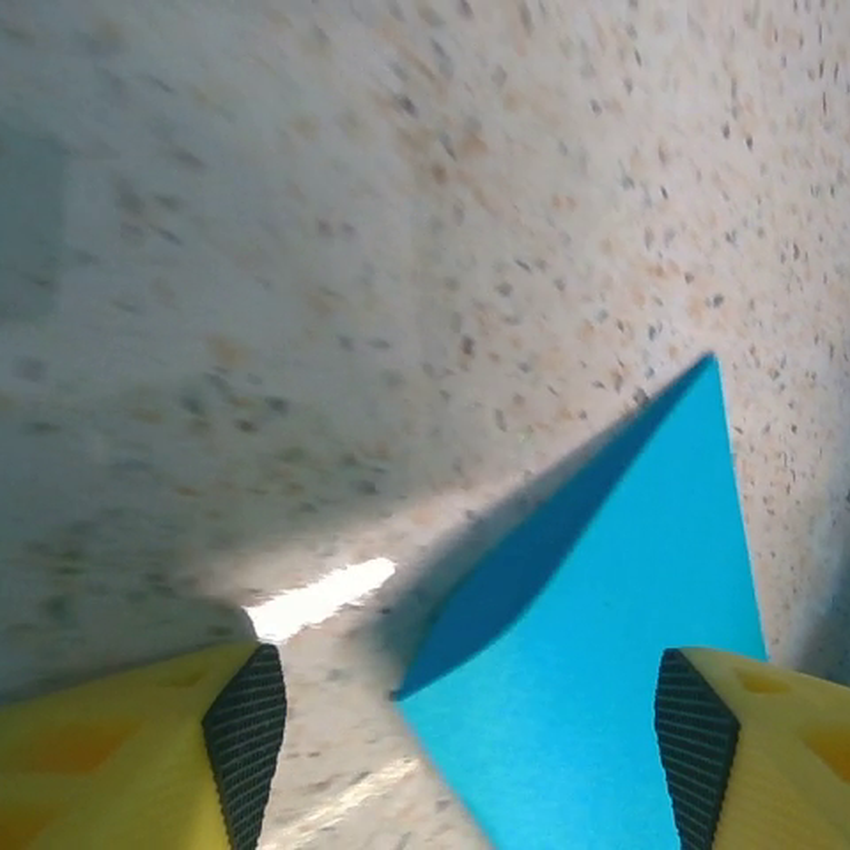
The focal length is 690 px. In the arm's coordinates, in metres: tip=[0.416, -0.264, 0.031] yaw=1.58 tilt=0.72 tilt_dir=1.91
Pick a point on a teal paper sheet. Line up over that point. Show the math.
Teal paper sheet: at (525, 698)
Going straight down, the gripper lands at: (393, 620)
Gap right in the picture ≈ 0.028 m
Gap up in the picture ≈ -0.025 m
Picture right, in the arm's axes = (cos(yaw), sin(yaw)) = (cos(1.58), sin(1.58)) = (-0.009, 1.000)
Picture up, in the arm's axes = (-sin(yaw), cos(yaw)) = (-1.000, -0.009)
Move = gap right * picture right + gap up * picture up = 0.028 * (-0.009, 1.000) + (-0.025) * (-1.000, -0.009) = (0.025, 0.028) m
Target = tip + move = (0.416, -0.264) + (0.025, 0.028) = (0.441, -0.236) m
Distance to move = sqrt(0.025^2 + 0.028^2) = 0.038 m
Lined up before moving (within 0.02 m)? 0.038 >= 0.02, so no
